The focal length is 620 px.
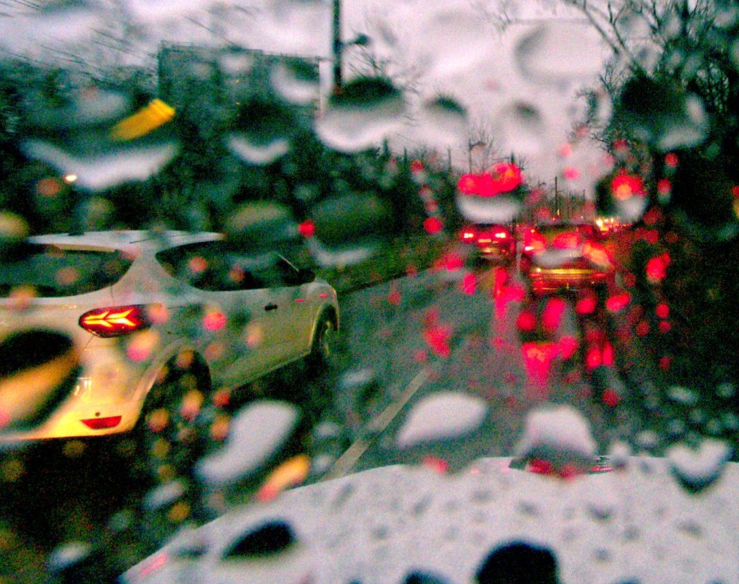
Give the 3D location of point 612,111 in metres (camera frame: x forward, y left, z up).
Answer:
(25.87, -10.84, 8.00)

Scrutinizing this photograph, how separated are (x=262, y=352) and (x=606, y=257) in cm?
725

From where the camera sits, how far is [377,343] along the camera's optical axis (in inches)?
327

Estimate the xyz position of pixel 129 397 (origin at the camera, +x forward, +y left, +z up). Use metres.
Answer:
(4.47, 1.36, -0.60)

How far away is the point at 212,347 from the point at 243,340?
49 centimetres

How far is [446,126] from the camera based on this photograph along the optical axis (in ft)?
102

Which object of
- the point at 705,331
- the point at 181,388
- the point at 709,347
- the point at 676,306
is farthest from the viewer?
the point at 676,306

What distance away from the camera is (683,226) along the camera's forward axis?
20.6m

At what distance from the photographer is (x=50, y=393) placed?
3886mm

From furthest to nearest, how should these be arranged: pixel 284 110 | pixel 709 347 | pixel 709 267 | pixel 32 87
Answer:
pixel 32 87, pixel 284 110, pixel 709 267, pixel 709 347

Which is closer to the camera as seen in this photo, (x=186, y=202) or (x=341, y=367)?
(x=341, y=367)

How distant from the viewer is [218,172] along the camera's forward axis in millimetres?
12014

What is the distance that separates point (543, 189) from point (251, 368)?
23.0 ft

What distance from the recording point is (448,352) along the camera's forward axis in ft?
25.2

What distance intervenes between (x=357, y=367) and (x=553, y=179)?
5.64 m

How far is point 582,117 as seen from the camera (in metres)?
31.8

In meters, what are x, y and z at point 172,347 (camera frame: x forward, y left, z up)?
(4.70, 1.20, -0.33)

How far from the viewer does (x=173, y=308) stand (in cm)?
475

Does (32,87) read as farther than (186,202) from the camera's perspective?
No

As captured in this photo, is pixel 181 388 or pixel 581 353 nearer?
pixel 181 388

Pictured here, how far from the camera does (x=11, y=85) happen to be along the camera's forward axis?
3592 centimetres

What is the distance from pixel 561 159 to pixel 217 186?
607 cm

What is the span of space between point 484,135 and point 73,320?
3846cm
